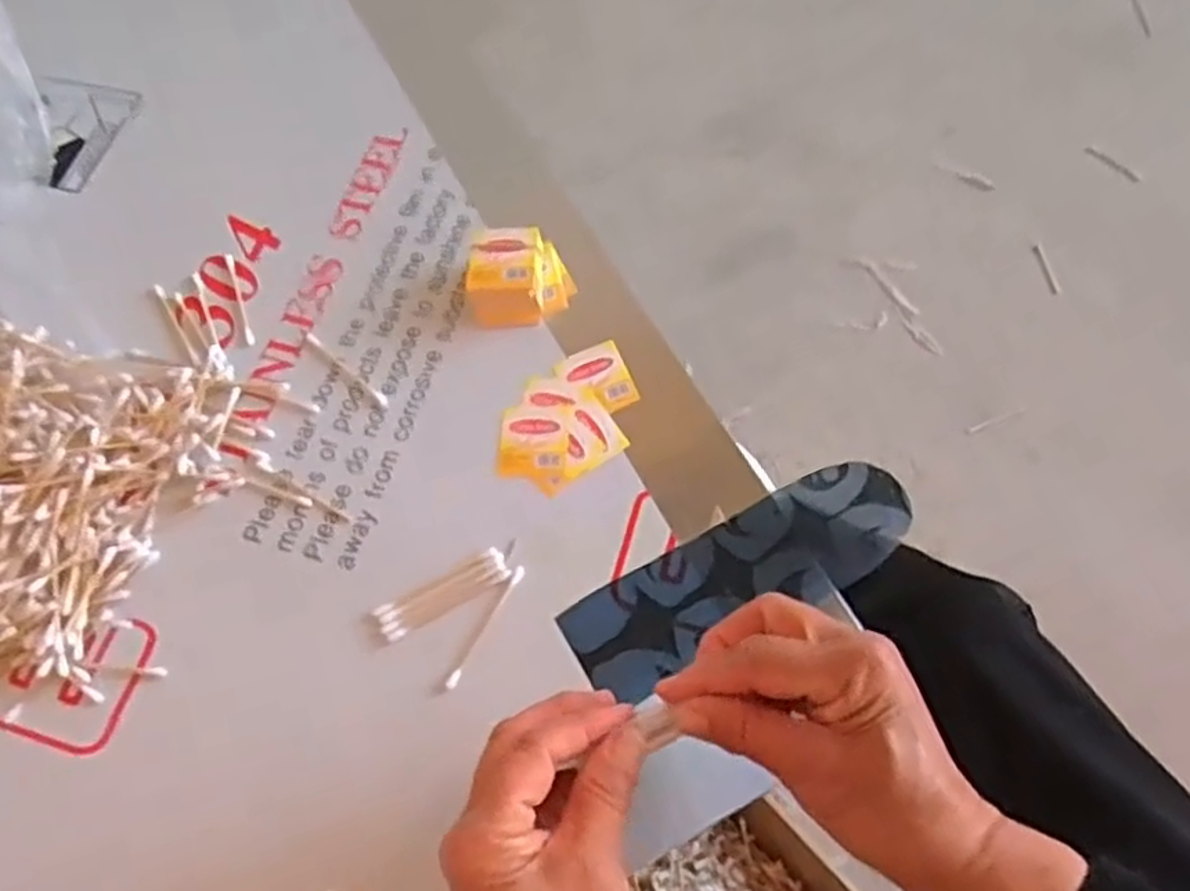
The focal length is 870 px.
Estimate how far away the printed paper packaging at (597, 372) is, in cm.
51.1
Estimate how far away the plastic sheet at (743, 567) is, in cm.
45.9
